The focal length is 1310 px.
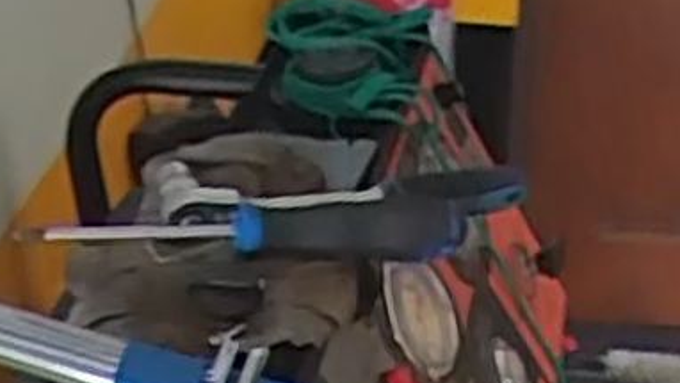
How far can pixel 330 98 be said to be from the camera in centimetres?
73.7

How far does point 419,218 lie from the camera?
2.025 ft

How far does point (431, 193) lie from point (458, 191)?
13 mm

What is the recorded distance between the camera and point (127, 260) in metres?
0.595

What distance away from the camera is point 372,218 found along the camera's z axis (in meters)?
0.617

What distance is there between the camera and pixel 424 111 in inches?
30.42

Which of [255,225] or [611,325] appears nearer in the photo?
[255,225]

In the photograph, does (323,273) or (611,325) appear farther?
(611,325)

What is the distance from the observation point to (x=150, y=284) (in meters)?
0.593

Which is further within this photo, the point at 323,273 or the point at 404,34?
the point at 404,34

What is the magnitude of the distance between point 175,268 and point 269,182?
72 mm

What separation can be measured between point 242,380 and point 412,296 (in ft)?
0.669

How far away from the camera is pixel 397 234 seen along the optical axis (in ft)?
1.997

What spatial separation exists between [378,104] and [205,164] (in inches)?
5.45

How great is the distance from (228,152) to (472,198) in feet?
0.404

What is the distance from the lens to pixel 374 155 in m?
0.710

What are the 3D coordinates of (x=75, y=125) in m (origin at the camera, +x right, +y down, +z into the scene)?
(-0.176, -0.044, 0.875)

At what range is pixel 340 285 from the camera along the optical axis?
0.593 meters

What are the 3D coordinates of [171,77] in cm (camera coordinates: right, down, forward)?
(-10.6, -7.2, 83.3)

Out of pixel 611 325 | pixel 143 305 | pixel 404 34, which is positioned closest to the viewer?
pixel 143 305

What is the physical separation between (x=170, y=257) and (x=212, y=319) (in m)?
0.042

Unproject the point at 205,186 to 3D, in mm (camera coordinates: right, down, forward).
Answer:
(-64, -2, 621)

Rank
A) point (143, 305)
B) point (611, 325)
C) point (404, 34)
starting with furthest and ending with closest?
point (611, 325) > point (404, 34) > point (143, 305)
